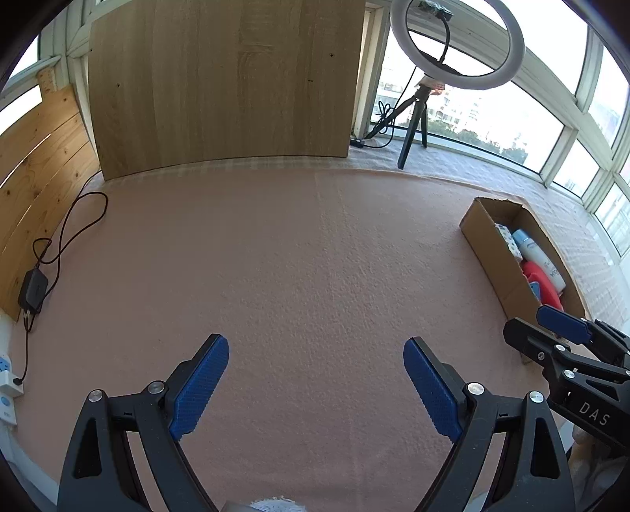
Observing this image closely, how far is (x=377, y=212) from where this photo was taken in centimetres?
35.3

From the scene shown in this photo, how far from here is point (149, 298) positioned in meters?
0.234

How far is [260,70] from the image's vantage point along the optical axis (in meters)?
0.306

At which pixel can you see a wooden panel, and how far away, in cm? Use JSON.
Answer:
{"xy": [221, 82], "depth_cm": 30.8}

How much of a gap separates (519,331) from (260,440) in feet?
0.714

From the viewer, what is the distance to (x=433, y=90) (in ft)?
1.258

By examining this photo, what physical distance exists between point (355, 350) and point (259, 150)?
38.7 centimetres

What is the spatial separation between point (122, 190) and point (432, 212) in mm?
588

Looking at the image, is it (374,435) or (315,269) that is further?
(315,269)

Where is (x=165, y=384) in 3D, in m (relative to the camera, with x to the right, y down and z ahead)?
(-0.053, 0.041, 0.066)

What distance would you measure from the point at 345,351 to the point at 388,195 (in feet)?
0.892

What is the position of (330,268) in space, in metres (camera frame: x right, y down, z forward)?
(0.017, 0.001, 0.283)

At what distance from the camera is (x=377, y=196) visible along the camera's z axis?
37.6 cm

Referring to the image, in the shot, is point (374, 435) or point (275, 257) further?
point (275, 257)

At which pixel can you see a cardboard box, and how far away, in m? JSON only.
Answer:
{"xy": [498, 256], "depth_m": 0.272}

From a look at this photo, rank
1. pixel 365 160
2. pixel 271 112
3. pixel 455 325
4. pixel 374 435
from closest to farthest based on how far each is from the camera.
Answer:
pixel 374 435
pixel 455 325
pixel 271 112
pixel 365 160

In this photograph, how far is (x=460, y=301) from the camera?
272 millimetres

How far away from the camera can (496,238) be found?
0.895ft

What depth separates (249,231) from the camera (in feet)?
1.005

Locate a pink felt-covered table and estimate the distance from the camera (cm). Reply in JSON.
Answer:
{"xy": [295, 256], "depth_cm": 28.9}
